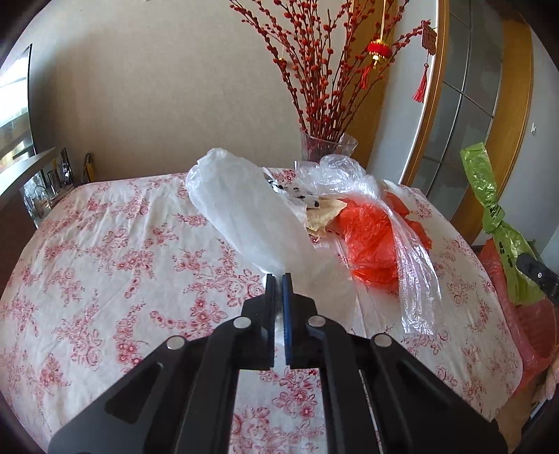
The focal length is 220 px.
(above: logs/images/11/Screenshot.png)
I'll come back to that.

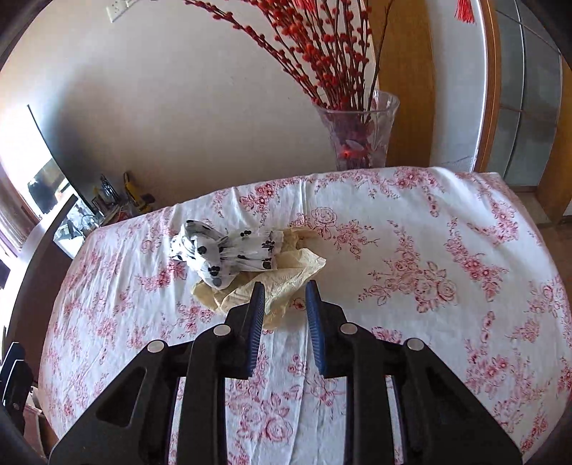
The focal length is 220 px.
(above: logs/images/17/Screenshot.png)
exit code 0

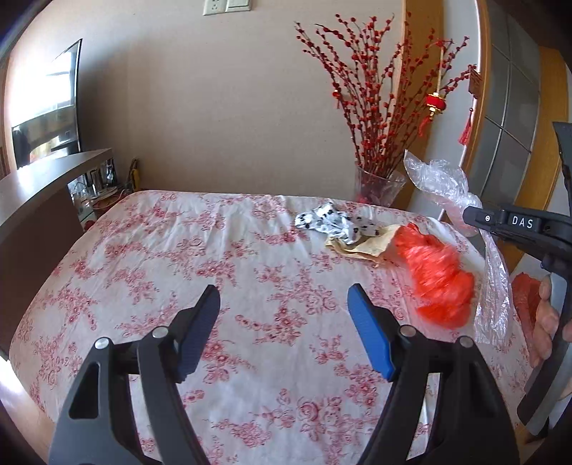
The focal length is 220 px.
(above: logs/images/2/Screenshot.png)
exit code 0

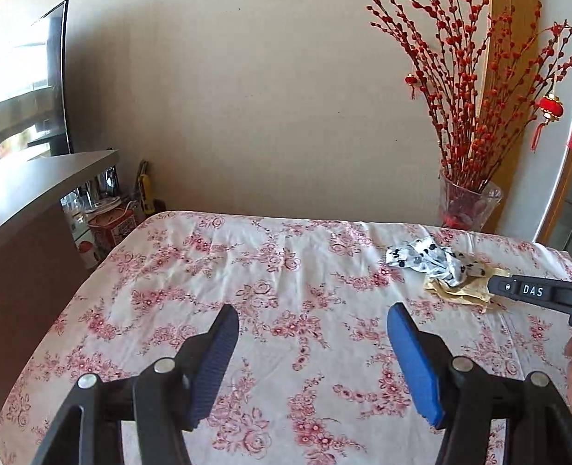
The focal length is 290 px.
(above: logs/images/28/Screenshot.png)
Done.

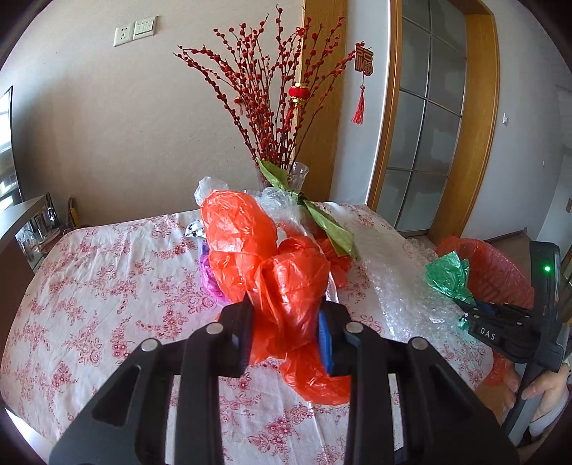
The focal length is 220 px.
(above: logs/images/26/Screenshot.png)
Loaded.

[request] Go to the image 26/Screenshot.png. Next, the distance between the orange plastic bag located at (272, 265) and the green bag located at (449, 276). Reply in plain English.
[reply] Measured in 3D, the distance from the orange plastic bag located at (272, 265) to the green bag located at (449, 276) is 26.7 cm.
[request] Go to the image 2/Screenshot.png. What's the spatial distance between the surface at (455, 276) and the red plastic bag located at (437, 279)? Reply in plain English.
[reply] Taking depth into account, the surface at (455, 276) and the red plastic bag located at (437, 279) are 2.2 cm apart.
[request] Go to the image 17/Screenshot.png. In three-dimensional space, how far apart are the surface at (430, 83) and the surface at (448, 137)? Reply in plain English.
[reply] The estimated distance from the surface at (448, 137) to the surface at (430, 83) is 19.4 cm.
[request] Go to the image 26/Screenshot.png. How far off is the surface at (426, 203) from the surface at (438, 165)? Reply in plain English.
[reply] A straight line from the surface at (438, 165) to the surface at (426, 203) would be 32.6 cm long.
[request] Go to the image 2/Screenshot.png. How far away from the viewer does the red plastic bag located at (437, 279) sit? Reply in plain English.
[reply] From where the picture was taken, the red plastic bag located at (437, 279) is about 18.7 cm away.
